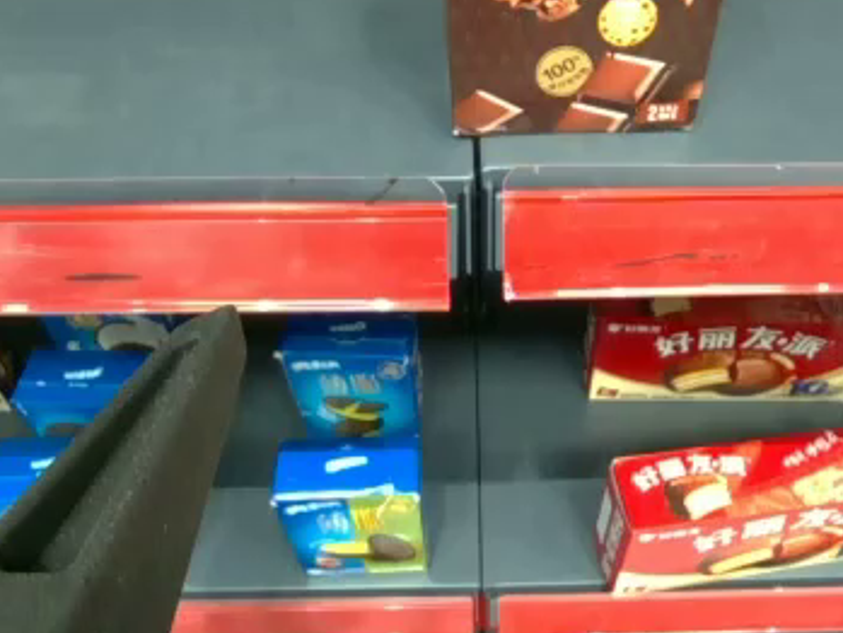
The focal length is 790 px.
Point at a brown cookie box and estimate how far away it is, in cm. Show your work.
Pixel: (590, 25)
Endpoints: (448, 31), (716, 31)
Size in the image = 716 - 448 = 268 px
Actual size: about 9.6 cm
Depth = focal length * actual size / size in the image = 790 * 9.6 / 268 = 28.3 cm
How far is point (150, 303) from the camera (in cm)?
29.9
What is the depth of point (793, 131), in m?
0.302
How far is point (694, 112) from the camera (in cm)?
30.2
